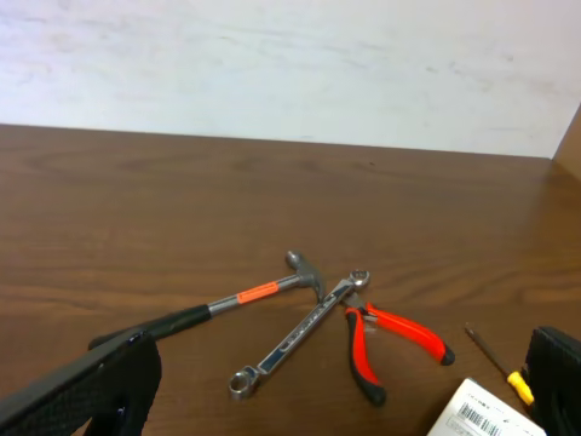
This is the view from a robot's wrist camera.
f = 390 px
Input: What's the distance between the gripper's fingertips and the hammer at 242,297? No need to be exact.
Output: 239 millimeters
